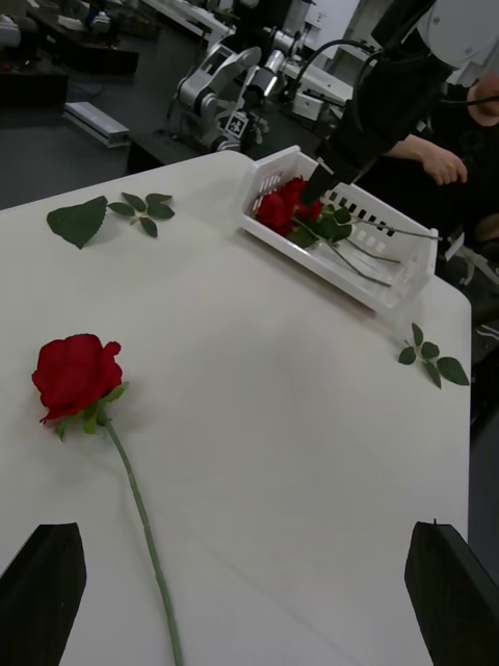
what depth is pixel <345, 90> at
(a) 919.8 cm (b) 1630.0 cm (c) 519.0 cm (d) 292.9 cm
d
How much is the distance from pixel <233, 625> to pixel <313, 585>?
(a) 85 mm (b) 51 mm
a
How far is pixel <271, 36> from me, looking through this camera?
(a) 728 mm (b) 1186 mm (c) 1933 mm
c
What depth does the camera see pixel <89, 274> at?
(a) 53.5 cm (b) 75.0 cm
a
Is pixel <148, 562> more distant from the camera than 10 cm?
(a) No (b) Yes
b
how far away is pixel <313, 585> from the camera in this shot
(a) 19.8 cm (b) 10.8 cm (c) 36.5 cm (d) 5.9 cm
c
